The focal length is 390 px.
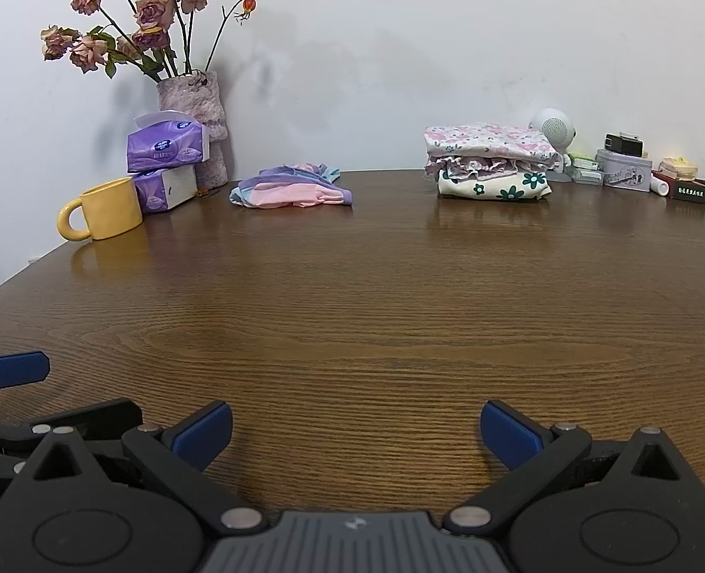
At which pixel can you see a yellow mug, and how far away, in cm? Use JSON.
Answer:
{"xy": [104, 209], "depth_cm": 49.8}

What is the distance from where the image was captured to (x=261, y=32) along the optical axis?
660 millimetres

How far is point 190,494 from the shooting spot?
5.9cm

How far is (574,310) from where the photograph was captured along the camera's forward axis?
0.778ft

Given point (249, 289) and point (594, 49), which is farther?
point (594, 49)

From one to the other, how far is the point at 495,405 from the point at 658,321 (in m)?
0.185

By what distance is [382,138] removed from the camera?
2.364ft

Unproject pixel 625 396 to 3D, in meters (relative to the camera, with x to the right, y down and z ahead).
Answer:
(0.141, 0.055, 0.161)

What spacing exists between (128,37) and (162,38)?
0.415 feet

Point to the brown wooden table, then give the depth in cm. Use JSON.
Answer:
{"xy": [384, 295], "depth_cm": 27.6}

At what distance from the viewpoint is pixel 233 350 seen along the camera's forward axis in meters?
0.230

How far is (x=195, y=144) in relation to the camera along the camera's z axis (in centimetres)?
57.9

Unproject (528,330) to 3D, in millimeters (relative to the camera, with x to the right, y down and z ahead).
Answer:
(108, 26, 222)

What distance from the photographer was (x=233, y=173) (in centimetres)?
80.5

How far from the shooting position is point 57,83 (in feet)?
2.501

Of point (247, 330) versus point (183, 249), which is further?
point (183, 249)

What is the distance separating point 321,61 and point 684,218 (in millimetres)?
696

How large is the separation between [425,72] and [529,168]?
324mm

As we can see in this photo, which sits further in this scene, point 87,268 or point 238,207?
point 238,207
